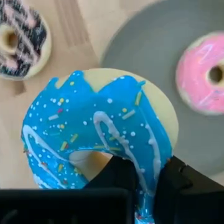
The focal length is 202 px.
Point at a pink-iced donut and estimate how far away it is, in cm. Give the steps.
Pixel: (220, 73)
Edges: (218, 33), (218, 114)
Size in pixels = 114 - 33 = 81 px
Real size ≈ 8.5 cm
Depth = focal length × real size / size in pixels = 202 × 8.5 / 81 = 21.2 cm
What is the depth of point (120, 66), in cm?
22.9
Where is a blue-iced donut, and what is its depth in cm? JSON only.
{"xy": [100, 134], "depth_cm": 8.3}
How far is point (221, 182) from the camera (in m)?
0.26
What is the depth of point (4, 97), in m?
0.25
